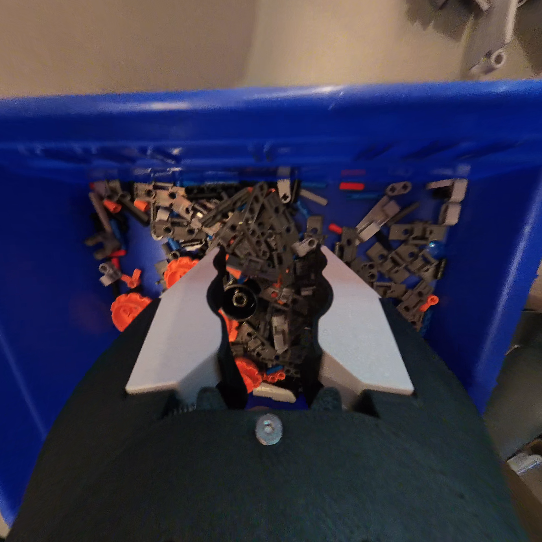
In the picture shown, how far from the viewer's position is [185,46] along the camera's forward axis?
14.1 cm

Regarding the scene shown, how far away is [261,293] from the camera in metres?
0.17

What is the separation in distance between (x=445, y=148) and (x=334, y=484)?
0.12 metres

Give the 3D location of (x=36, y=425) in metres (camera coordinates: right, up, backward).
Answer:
(-0.140, -0.092, -0.135)

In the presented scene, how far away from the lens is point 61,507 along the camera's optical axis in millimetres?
42

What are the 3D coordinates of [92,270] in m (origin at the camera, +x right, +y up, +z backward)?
(-0.136, 0.000, -0.173)

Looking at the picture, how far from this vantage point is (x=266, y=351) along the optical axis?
19.3cm

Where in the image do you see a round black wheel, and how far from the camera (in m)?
[240, 299], 0.168 m

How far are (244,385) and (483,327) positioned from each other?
6.83 inches

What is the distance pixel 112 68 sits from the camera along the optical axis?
5.76 inches

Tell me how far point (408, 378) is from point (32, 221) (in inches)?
8.03

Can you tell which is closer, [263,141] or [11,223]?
[263,141]

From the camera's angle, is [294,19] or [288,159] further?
[294,19]

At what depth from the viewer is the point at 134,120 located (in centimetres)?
6.9

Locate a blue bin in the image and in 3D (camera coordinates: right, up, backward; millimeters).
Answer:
(264,129), at (-2, 47, -75)

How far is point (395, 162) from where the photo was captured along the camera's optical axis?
114mm

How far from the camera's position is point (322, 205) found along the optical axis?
0.16 m

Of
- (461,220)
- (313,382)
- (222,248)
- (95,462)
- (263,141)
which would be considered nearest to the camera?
(95,462)

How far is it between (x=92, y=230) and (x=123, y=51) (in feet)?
0.39
